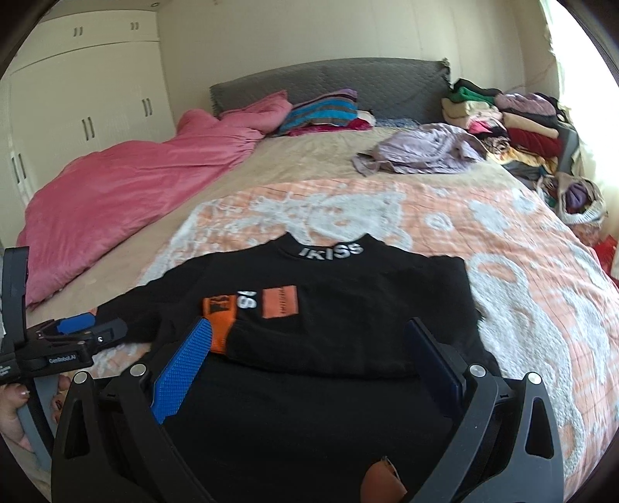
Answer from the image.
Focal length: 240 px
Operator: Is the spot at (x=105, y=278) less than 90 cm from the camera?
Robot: Yes
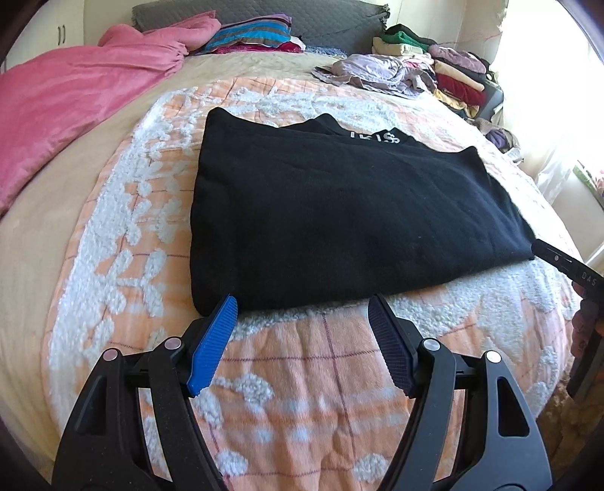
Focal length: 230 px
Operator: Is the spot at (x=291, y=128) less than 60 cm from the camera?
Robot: Yes
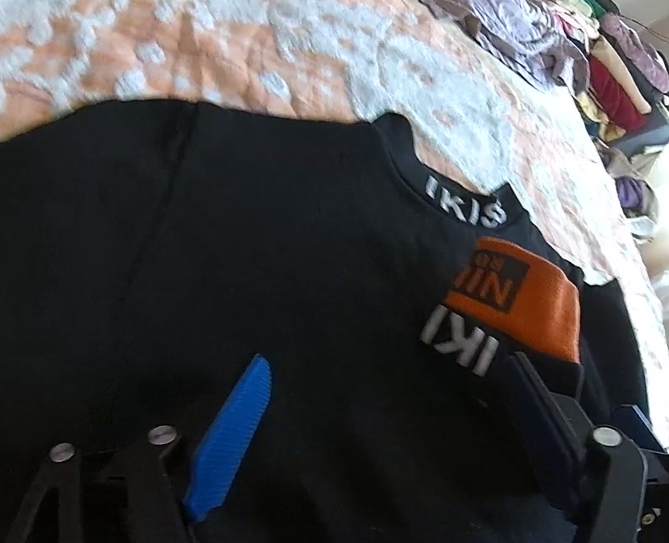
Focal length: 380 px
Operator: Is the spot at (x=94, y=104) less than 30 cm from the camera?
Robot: Yes
